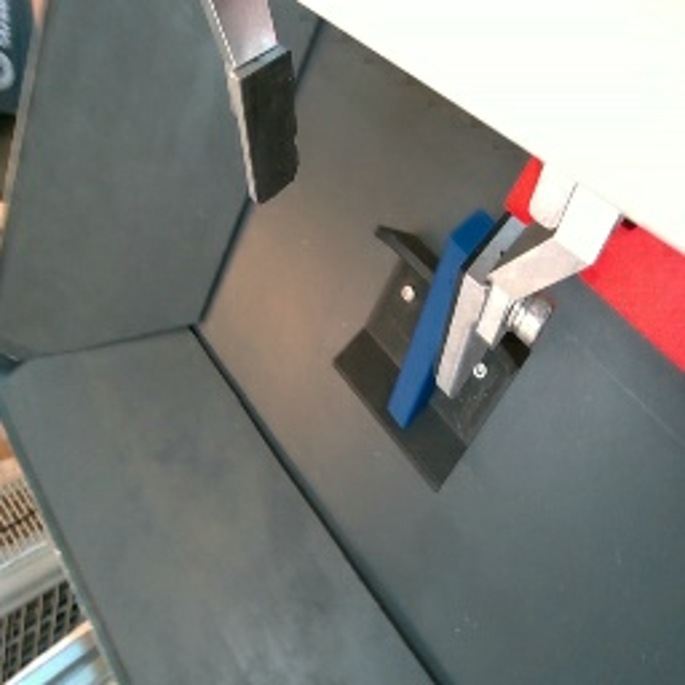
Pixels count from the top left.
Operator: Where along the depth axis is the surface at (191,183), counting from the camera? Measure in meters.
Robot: 0.430
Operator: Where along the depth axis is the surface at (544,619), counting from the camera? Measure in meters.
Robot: 0.330
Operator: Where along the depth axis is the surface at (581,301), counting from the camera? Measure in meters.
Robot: 0.301
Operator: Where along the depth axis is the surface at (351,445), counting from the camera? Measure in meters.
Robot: 0.408
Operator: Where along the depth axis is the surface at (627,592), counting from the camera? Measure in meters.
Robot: 0.301
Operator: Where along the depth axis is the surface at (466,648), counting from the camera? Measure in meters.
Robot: 0.365
